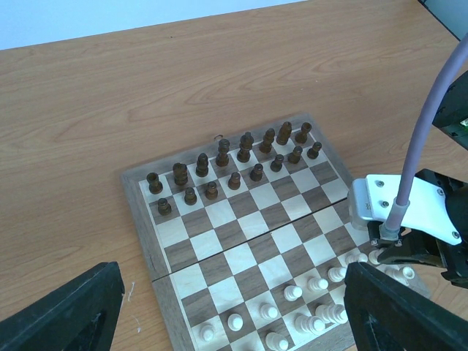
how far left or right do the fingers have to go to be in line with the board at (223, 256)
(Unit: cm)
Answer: Probably 1.1 cm left.
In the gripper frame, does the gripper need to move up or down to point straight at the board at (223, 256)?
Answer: In the end effector's frame, the vertical direction toward the board at (223, 256) is down.
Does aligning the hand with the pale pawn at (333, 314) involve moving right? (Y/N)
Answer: Y
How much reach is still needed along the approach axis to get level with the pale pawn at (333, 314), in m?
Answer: 0.141 m in the pointing direction.
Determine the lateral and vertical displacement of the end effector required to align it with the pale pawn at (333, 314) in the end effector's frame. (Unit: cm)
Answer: Move the gripper 10.7 cm right and 18.8 cm down.
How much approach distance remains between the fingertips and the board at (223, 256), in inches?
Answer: About 7.3 in along the axis.
